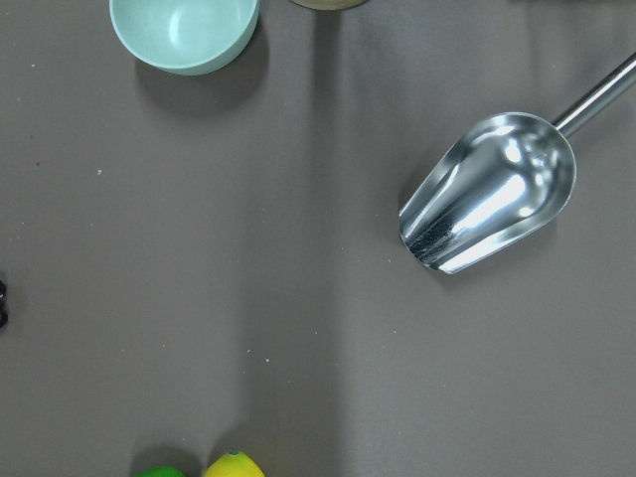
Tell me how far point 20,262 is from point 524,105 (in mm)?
504

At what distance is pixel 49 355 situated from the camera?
44.7 centimetres

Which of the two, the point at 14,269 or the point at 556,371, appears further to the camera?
the point at 14,269

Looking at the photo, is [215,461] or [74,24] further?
[74,24]

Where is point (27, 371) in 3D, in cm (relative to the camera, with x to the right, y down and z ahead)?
(-28.6, 13.2, 44.9)

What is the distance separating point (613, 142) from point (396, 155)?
18.6 centimetres

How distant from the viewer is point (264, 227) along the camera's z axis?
1.411 feet

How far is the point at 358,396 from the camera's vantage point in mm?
409

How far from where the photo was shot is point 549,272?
15.58 inches

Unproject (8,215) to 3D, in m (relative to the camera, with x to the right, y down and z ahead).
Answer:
(-0.314, -0.022, 0.463)

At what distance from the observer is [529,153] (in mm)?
378

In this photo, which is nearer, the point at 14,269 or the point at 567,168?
the point at 567,168

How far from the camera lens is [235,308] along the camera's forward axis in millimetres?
428

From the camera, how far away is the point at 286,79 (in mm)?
438

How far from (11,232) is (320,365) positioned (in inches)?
13.27

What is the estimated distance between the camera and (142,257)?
1.452 ft

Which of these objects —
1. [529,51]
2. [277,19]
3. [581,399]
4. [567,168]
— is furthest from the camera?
[277,19]

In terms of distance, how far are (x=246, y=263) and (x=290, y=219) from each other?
0.192 feet

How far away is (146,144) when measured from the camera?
0.451 metres

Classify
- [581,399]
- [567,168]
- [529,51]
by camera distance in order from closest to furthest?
[567,168]
[581,399]
[529,51]

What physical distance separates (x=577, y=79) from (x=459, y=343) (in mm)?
254

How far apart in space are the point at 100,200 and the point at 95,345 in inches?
5.55

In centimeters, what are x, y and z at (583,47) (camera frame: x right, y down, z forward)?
(23.4, -16.8, 40.5)
